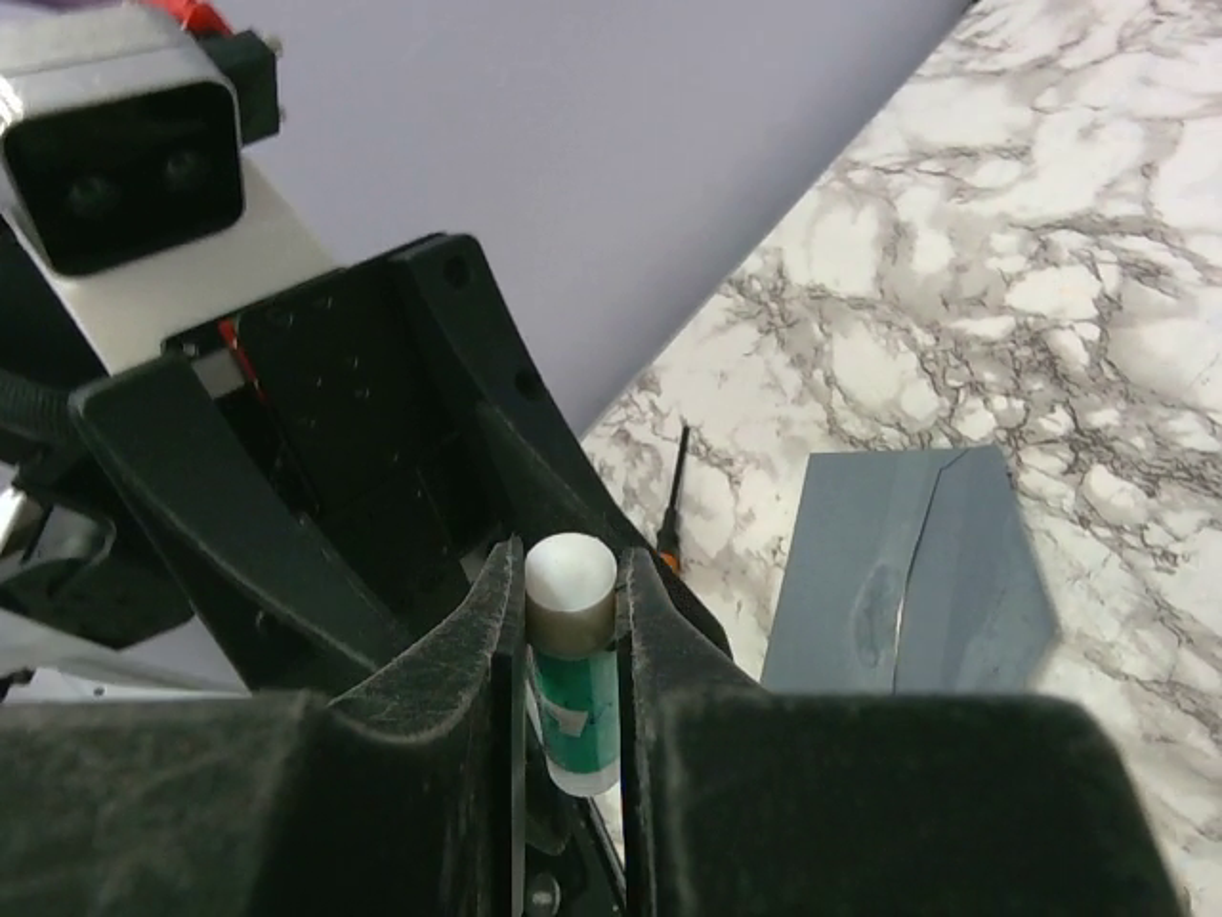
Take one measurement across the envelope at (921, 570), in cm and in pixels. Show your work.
Physical span ~ 15.3 cm
Edge pixels: (785, 570), (1037, 570)
Apparent span = 1037 - 785 = 252 px
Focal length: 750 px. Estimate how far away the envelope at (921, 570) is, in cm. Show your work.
Distance from the camera = focal length * physical span / apparent span = 750 * 15.3 / 252 = 45.5 cm
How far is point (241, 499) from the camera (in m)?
0.15
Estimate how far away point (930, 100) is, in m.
0.62
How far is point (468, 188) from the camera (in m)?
0.61
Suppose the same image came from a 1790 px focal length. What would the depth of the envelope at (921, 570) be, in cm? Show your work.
Distance from the camera = focal length * physical span / apparent span = 1790 * 15.3 / 252 = 108.7 cm
